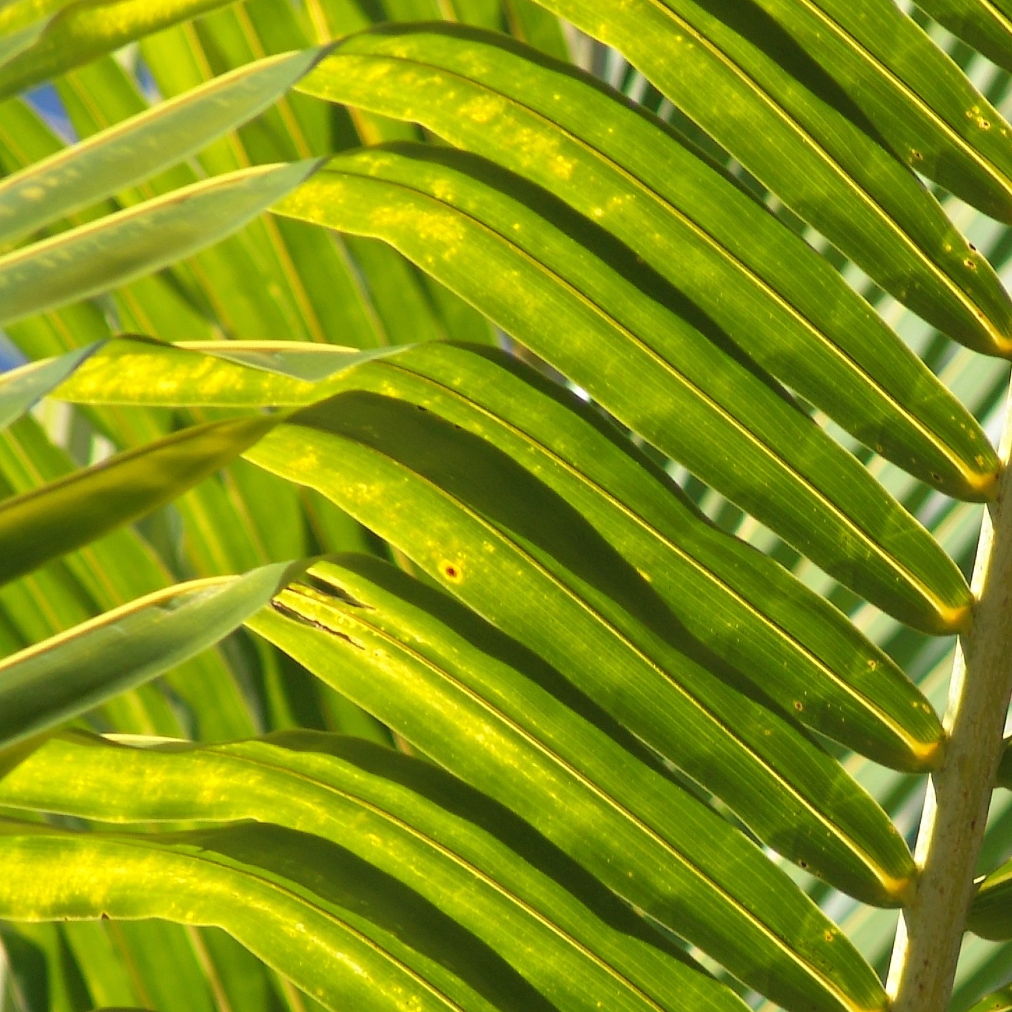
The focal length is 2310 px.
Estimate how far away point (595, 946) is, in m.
0.834
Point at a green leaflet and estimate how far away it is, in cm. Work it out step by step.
Position in the image: (669, 227)
Opposite edges: (372, 31), (993, 456)
Size in the image = √((993 − 372)² + (456 − 31)²) = 753 px
Real size ≈ 27.0 cm
Distance = focal length × real size ÷ size in the image = 2310 × 27.0 ÷ 753 = 82.8 cm
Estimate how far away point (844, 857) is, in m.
0.862
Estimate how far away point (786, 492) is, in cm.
84.9
